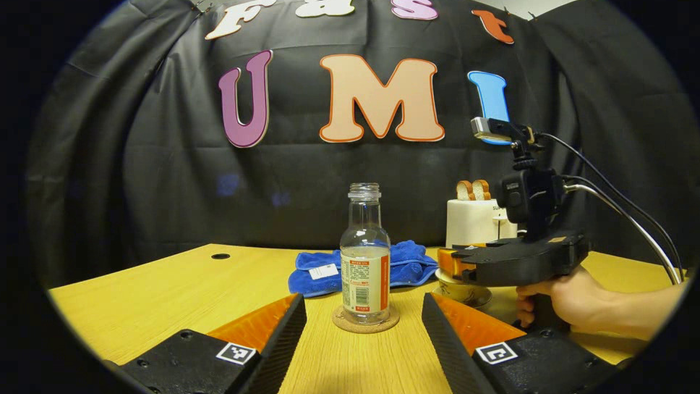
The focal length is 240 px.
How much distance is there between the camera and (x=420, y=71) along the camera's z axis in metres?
0.585

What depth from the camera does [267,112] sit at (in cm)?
59.0

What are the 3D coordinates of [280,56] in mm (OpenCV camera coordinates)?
(-234, -512, 594)

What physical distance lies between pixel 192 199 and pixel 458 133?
0.879 metres

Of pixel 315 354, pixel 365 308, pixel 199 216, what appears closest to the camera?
pixel 315 354

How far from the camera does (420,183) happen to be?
0.621m

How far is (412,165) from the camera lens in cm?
61.6

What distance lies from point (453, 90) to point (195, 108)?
0.862m

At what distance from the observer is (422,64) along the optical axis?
1.915 ft

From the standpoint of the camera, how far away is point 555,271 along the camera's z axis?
0.121m

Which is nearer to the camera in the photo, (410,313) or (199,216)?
(410,313)

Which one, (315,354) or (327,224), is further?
(327,224)

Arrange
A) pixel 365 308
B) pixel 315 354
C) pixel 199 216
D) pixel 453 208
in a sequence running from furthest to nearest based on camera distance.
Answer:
1. pixel 199 216
2. pixel 453 208
3. pixel 365 308
4. pixel 315 354

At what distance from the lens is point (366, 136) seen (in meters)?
0.608

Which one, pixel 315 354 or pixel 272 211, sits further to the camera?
pixel 272 211

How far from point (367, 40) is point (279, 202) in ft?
2.123

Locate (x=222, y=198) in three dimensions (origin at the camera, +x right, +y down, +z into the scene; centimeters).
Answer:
(-41.1, 0.4, 66.4)

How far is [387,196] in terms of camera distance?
0.631 metres

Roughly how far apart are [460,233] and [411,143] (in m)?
0.305

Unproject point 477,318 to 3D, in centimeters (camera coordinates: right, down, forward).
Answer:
(7.1, 7.9, 10.0)

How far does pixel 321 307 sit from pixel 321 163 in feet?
1.417

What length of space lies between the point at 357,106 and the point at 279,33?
0.455 m

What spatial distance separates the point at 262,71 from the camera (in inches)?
20.77
